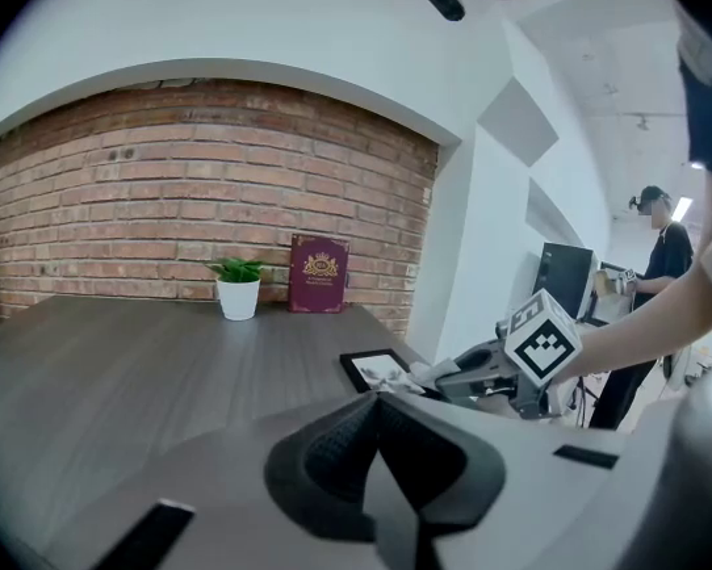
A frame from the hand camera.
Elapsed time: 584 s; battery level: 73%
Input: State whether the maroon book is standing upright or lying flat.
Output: Standing upright
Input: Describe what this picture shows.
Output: A wide-angle view over a dark gripper shows a wooden table with a potted plant, a maroon book and a black-framed item against a brick wall, while a second gripper reaches in from the right and a person stands in the background.
Input: Find the depth of the surface at <226, 432>. Answer in centimeters. Roughly is fine. Say it as you would aloud.
Output: Seventeen centimetres.
Input: distance camera the white pot at <237, 290>
Answer in centimeters. Roughly is fine. Say it as you would aloud.
Output: Forty-three centimetres.
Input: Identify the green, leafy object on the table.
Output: It is a small potted plant.
Input: Quick one: depth of the surface at <552, 259>, in centimeters? Roughly is fine. Say it as you would aloud.
Output: Ninety-three centimetres.
Input: Which one is closer up, the dark red book at <321, 275> or the surface at <388, 476>?
Output: The surface at <388, 476>.
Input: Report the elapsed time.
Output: The elapsed time is 584 s.
